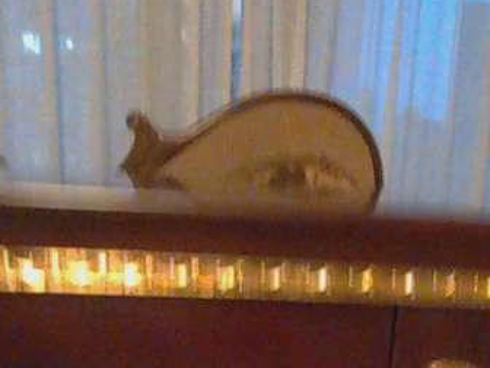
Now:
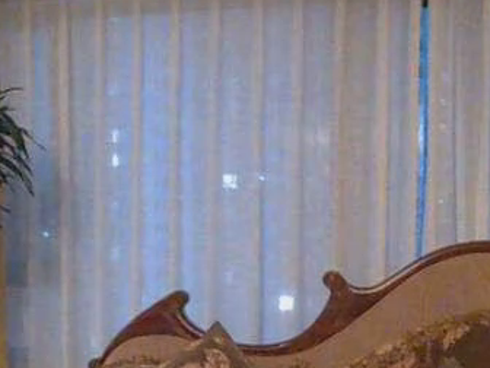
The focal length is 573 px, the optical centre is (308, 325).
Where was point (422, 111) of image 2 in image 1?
out of view
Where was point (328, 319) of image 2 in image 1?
[134, 162]
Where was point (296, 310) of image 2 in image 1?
[102, 167]
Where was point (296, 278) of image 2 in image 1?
[101, 130]
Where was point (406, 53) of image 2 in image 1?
out of view
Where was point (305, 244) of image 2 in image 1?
[110, 92]
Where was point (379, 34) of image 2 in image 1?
out of view
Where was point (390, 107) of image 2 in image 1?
out of view
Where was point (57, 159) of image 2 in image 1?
out of view
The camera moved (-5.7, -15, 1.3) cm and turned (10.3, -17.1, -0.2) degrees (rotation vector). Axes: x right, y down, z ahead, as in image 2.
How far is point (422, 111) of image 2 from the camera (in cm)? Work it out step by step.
Same point in image 1: out of view, so can't triangulate
Depth: about 251.8 cm
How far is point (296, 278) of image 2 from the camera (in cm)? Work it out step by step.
Same point in image 1: (101, 130)
Lens distortion: small
With the camera's turn undone = (101, 130) rotated by (-10.3, 17.1, 0.2) degrees = (286, 247)
Parallax in y = 247 - 278 = -31 px
Pixels from centre = 247 - 325 = -78 px
Depth = (focal length * move down - pixels from centre * move ahead) / parallax = (573 * (-15) - (-78) * 1.3) / (-31) = (-8595 - (-101.4)) / (-31) = -8493.6 / (-31) = 274.0 cm
